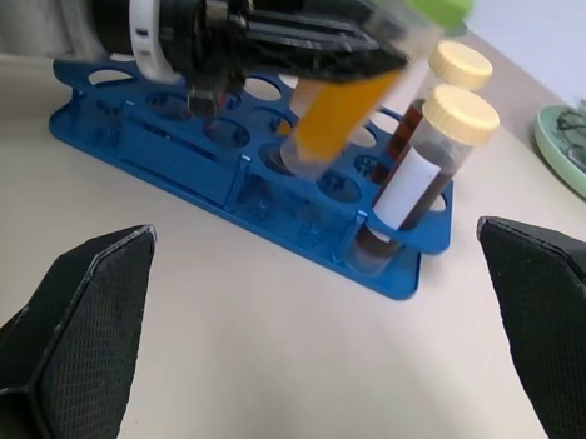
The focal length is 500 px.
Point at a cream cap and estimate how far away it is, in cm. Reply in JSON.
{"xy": [458, 113], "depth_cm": 21.4}
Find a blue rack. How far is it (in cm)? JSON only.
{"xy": [217, 163], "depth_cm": 27.0}
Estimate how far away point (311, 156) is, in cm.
26.4
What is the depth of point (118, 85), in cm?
27.8
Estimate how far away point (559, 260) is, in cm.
7.6
